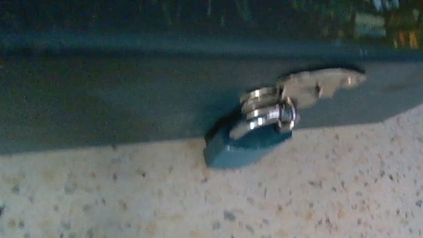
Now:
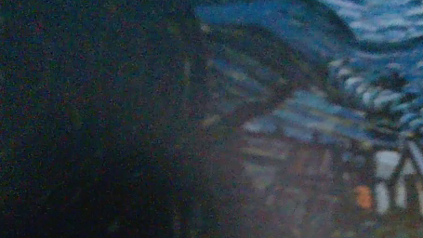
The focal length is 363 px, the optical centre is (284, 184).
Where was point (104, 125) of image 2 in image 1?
out of view
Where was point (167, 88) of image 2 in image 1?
out of view
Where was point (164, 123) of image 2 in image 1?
out of view
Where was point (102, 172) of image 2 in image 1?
out of view
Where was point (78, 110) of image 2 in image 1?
out of view
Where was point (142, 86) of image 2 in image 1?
out of view
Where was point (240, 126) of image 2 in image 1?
out of view
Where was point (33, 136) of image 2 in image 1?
out of view
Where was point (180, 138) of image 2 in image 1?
out of view
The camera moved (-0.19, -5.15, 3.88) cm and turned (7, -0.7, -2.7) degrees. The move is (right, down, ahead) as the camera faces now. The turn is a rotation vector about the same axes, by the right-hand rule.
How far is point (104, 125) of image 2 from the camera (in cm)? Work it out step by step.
Match in image 1: out of view, so can't triangulate
Depth by eye ≈ 3.9 cm
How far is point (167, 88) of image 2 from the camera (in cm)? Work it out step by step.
Match in image 1: out of view, so can't triangulate
Depth by eye ≈ 4.2 cm
